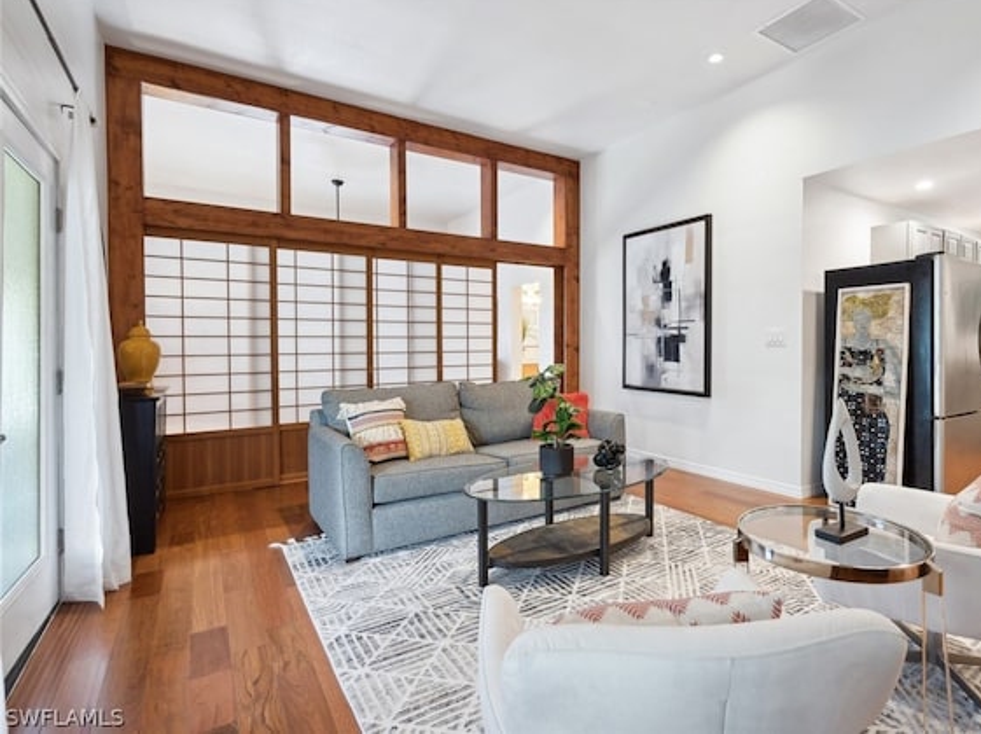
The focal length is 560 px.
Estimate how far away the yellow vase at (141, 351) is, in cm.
332.8
